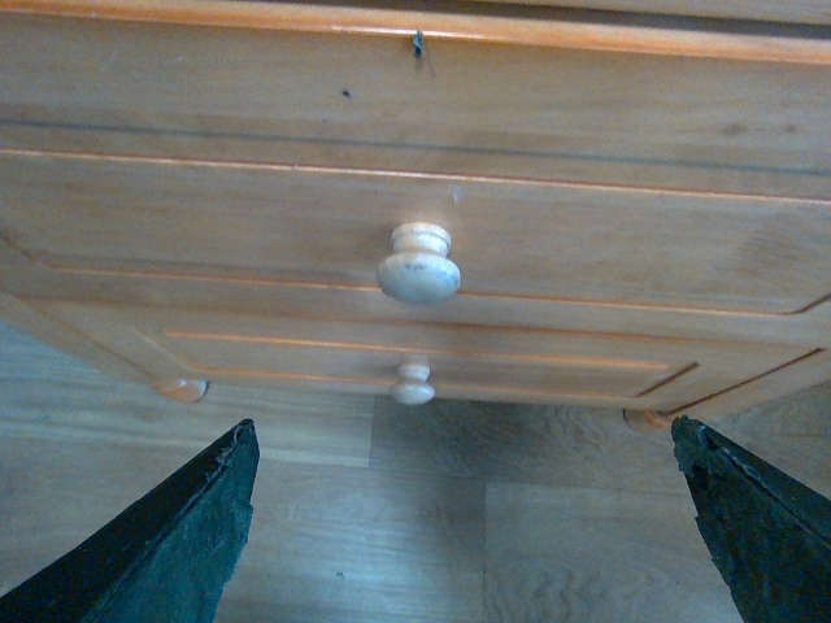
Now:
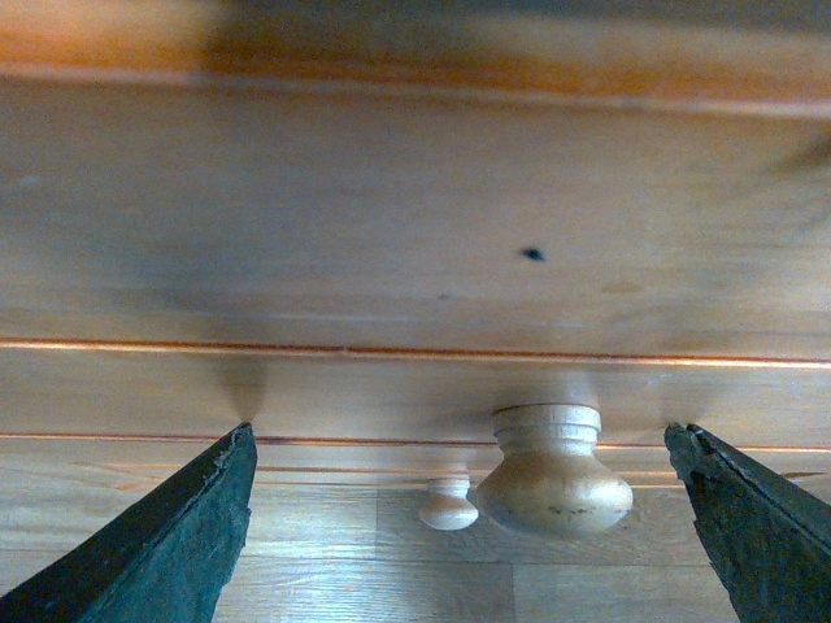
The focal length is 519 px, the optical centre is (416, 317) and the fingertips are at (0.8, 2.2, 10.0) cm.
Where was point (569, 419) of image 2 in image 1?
[426, 230]
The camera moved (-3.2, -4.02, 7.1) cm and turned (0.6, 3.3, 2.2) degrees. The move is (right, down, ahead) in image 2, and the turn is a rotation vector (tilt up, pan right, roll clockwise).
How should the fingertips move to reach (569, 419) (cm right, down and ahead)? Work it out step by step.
In image 1: (426, 230)
Lens distortion: small
Corrected for the turn = (426, 230) rotated by (-0.6, -3.3, -2.2) degrees = (393, 236)
Parallax in y = 236 - 419 = -183 px
Pixels from centre = 236 - 317 = -81 px
Depth = (focal length * move down - pixels from centre * move ahead) / parallax = (519 * (-4.02) - (-81) * 7.1) / (-183) = (-2086.38 - (-575.1)) / (-183) = -1511.28 / (-183) = 8.3 cm
Right of the camera = (x - centre x) * depth / focal length = (569 - 416) * 8.3 / 519 = 2.4 cm
Down from the camera = (y - centre y) * depth / focal length = (419 - 317) * 8.3 / 519 = 1.6 cm
From the fingertips = (right, down, depth) - fingertips = (2.4, 1.6, 8.3) - (0.8, 2.2, 10.0) = (1.6, -0.6, -1.7) cm
Between the fingers? maybe
